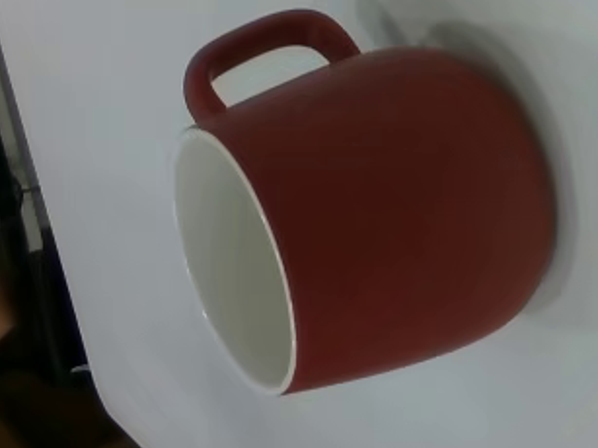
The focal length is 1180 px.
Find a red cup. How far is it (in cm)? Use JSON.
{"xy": [365, 205], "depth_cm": 30.6}
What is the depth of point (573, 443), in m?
0.38
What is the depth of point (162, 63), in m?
0.59
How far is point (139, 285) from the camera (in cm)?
75.6
